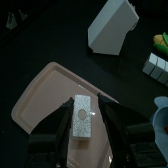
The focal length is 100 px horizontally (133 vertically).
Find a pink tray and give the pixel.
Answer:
[46,98]

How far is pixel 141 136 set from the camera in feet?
0.233

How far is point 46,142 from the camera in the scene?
0.069 m

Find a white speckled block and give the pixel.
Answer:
(82, 117)

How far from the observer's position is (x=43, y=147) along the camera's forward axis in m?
0.069

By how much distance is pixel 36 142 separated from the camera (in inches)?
2.72
